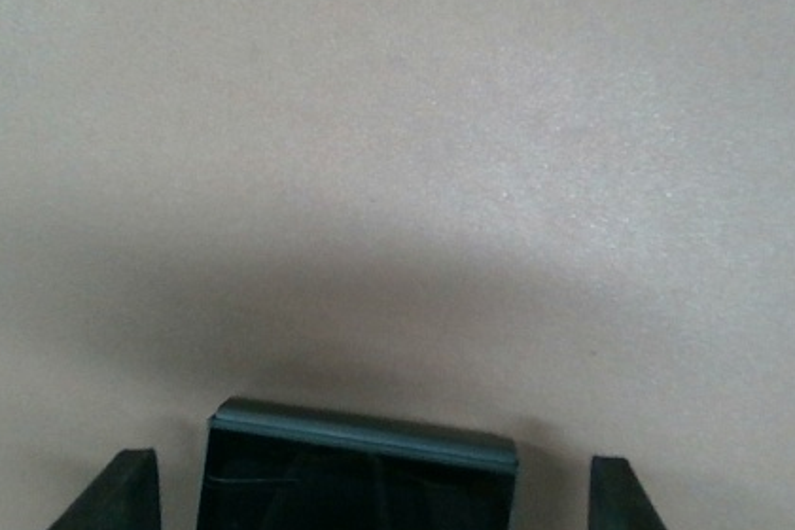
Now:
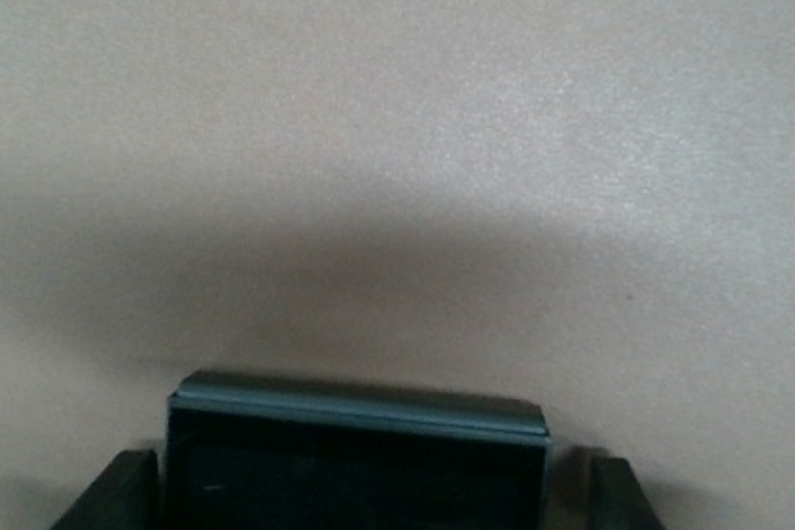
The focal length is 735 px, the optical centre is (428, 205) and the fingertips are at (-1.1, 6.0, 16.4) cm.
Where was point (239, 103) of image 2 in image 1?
[242, 137]
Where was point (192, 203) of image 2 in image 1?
[200, 231]
